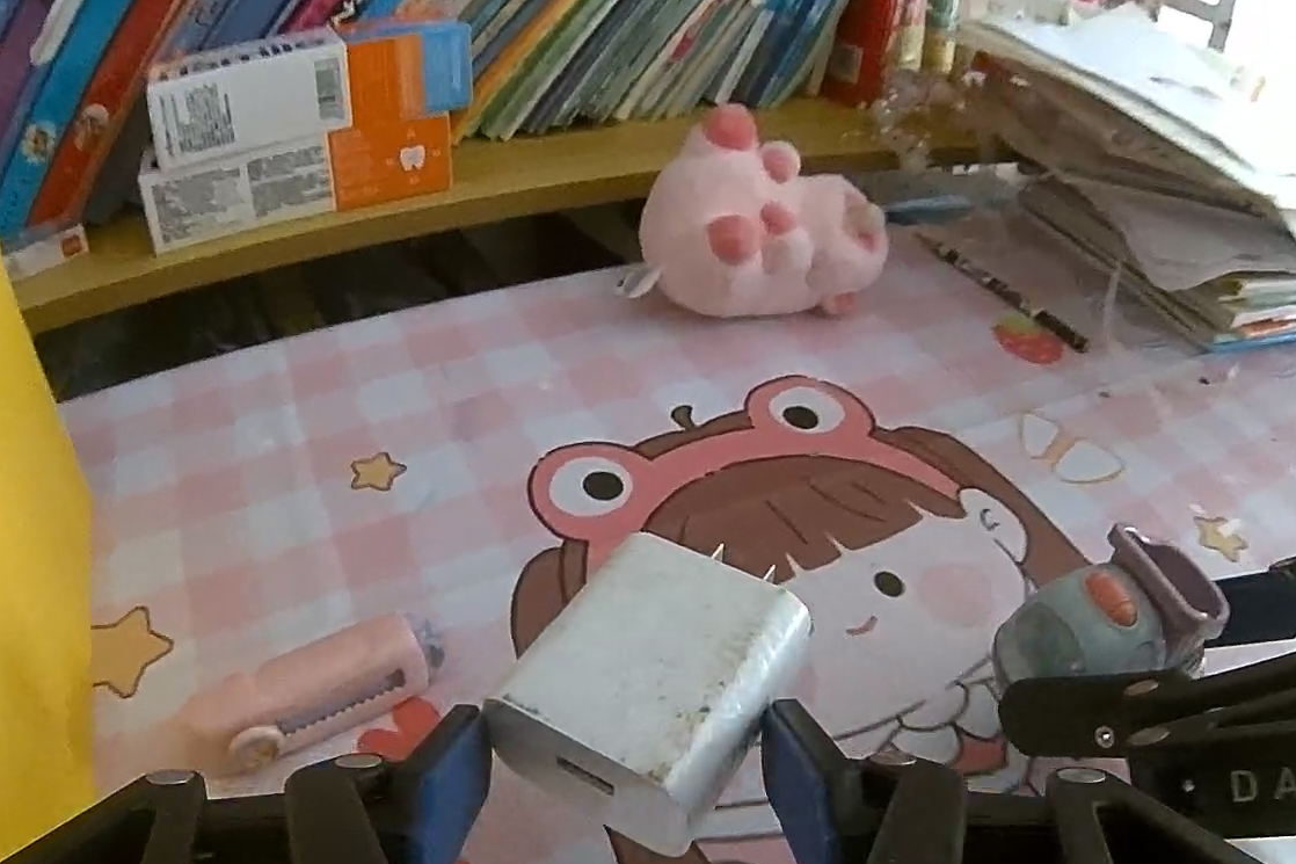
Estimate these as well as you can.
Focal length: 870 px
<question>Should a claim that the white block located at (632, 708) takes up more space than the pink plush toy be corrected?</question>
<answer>yes</answer>
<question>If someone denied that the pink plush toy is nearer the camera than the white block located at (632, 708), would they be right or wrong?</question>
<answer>right</answer>
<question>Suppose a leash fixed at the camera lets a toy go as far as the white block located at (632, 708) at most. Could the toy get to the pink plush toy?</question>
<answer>no</answer>
